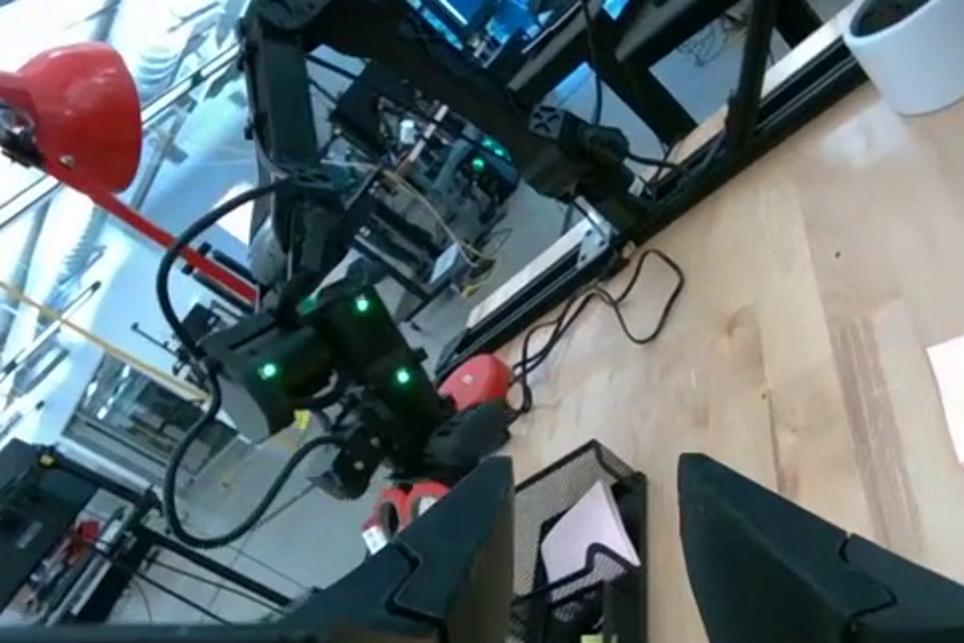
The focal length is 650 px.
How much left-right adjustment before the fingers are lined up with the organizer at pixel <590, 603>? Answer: I'd say 0.026 m to the right.
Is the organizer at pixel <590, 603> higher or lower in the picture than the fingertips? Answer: The organizer at pixel <590, 603> is lower in the picture.
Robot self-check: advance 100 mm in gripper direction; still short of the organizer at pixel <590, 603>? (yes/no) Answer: Yes.
